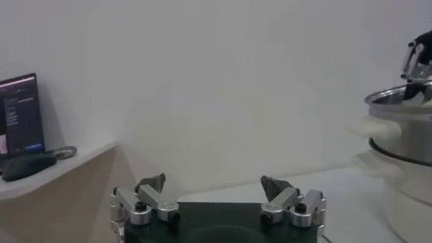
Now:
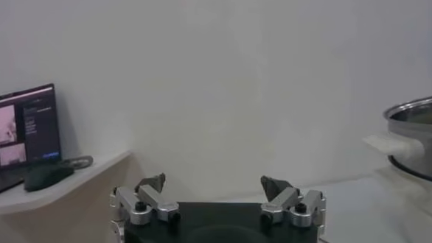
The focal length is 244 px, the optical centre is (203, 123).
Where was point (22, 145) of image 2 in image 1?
[3, 137]
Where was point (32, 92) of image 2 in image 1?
[13, 82]
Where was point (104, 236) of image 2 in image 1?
[90, 229]
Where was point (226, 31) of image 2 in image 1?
[213, 19]
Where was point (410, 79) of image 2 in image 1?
[392, 69]
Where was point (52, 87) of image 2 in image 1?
[34, 77]
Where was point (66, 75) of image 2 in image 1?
[49, 64]
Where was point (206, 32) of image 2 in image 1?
[192, 20]
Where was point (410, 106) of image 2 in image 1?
[391, 92]
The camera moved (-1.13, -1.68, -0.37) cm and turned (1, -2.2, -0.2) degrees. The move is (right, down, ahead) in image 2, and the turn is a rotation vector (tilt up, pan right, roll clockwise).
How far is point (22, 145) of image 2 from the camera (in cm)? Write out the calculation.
Same point in image 1: (3, 137)
Lens distortion: small
With the camera's turn undone = (3, 137) rotated by (-1, 2.2, 0.2) degrees = (18, 140)
Disparity in y = 140 - 145 = -5 px, too small to triangulate
Depth by eye ~ 76.5 cm
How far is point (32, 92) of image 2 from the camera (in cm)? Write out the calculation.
Same point in image 1: (13, 82)
Lens distortion: small
With the camera's turn undone = (13, 82) rotated by (-1, 2.2, 0.2) degrees = (28, 87)
Disparity in y = 87 - 92 = -5 px, too small to triangulate
Depth by eye ~ 77.1 cm
